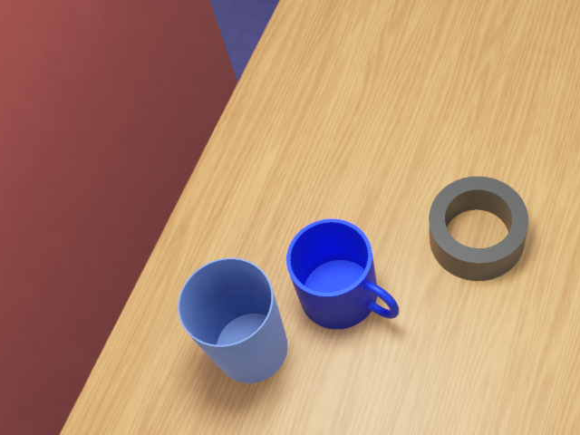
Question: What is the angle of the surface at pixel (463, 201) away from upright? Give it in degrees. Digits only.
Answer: 0

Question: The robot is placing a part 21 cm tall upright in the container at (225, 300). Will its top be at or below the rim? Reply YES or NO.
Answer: NO

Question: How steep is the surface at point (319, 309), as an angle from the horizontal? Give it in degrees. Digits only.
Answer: 90

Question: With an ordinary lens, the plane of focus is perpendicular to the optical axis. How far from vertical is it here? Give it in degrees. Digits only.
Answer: 60

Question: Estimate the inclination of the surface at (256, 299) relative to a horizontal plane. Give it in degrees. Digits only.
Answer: 87

